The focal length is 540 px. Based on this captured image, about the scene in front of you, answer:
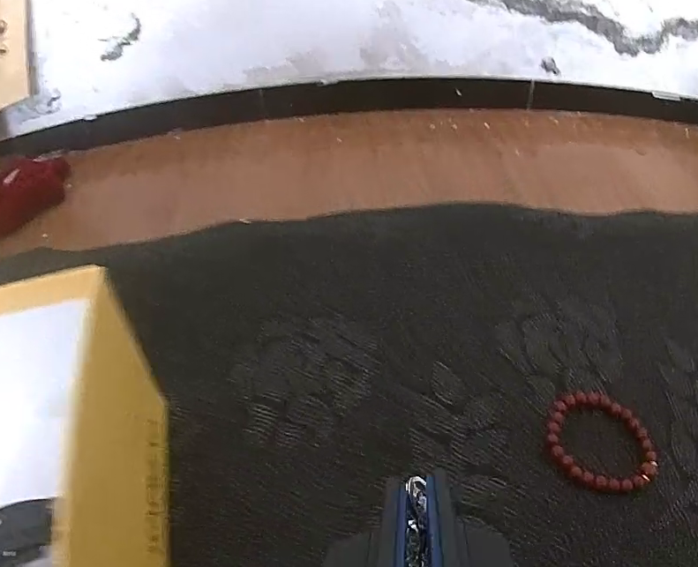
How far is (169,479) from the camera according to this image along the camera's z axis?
0.265 meters

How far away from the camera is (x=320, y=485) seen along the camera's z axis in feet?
0.855

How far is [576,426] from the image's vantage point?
0.277m

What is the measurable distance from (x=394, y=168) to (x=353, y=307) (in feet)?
3.290

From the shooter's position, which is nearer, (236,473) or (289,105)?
(236,473)

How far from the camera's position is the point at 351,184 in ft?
4.136

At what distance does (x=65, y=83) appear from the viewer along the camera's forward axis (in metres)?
1.342

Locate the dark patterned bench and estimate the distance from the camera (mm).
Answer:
(582, 279), 364 mm

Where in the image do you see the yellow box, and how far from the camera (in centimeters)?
(123, 402), 22.7 centimeters

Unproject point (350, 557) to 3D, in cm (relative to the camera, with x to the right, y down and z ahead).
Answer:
(0.0, 4.8, 8.7)

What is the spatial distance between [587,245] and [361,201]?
2.781 feet

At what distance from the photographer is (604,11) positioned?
1.324m

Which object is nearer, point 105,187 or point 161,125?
point 105,187

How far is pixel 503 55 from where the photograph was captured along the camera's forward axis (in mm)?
1428

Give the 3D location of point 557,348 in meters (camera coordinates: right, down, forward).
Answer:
(0.130, 0.039, 0.319)

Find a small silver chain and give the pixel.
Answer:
[416,517]

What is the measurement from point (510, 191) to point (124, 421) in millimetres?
1152

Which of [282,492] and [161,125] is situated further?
[161,125]

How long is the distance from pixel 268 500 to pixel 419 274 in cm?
18.6

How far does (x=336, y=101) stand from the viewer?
1.493 metres
